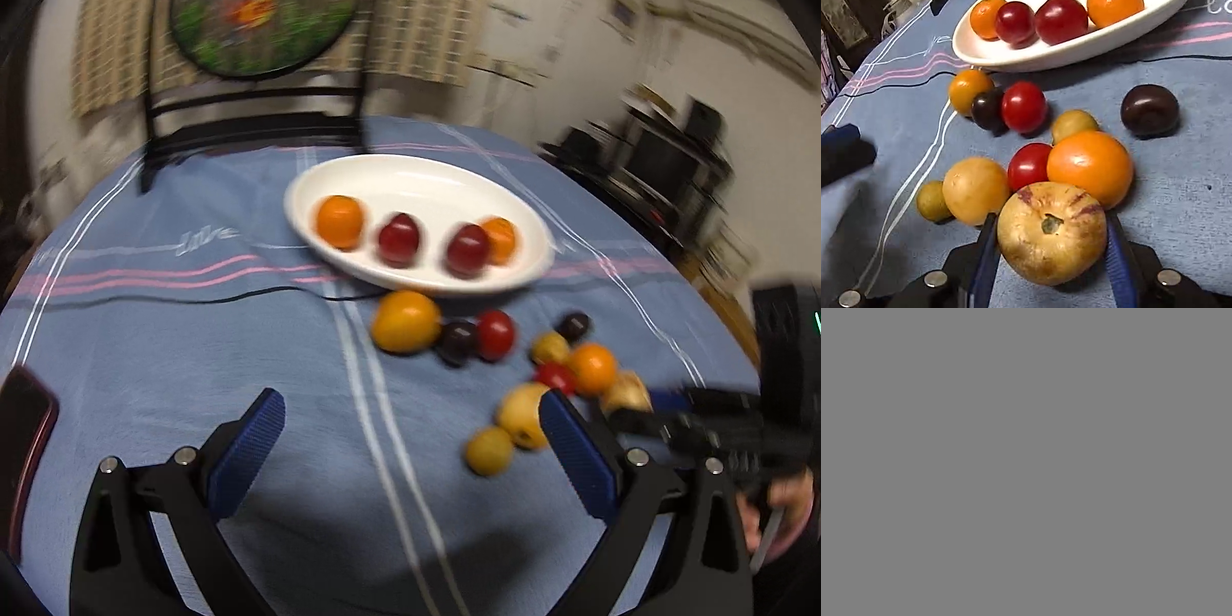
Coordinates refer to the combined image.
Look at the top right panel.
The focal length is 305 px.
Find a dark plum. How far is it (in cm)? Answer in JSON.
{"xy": [1150, 111], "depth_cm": 14.6}
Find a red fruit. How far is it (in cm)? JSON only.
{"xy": [1029, 165], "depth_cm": 15.2}
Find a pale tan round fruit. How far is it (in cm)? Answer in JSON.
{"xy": [1053, 232], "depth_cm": 10.0}
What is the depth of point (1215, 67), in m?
0.163
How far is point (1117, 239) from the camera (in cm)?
9.8
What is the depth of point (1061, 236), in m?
0.099
